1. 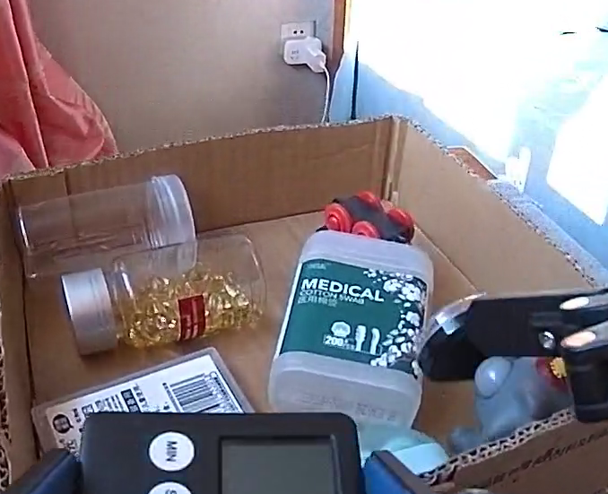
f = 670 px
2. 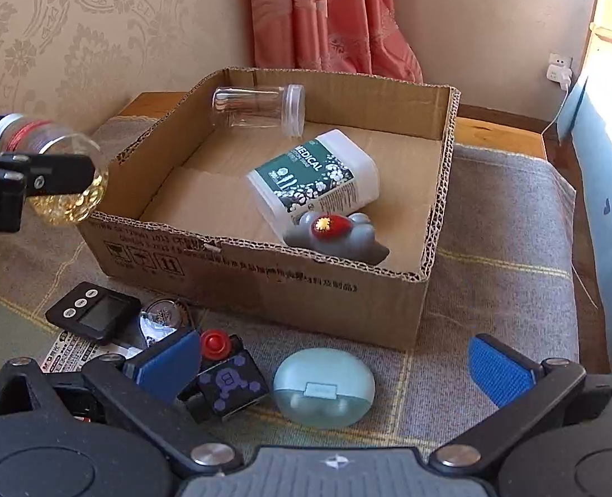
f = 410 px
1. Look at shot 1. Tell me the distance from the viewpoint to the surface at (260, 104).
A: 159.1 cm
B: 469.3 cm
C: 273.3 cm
A
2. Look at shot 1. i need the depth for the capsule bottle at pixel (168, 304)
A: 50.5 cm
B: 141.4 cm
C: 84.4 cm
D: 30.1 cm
D
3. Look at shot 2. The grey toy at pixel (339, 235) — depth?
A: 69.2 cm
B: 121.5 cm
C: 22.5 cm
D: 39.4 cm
C
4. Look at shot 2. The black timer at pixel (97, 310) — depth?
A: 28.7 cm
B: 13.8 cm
A
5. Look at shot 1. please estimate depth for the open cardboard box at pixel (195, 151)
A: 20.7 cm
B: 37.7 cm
B
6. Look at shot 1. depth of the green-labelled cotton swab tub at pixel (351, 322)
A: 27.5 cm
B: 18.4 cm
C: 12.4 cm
A
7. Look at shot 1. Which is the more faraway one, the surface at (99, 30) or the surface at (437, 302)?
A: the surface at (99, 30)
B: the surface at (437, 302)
A
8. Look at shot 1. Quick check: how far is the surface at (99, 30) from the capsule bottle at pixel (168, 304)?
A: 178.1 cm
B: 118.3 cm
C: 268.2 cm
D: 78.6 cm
B
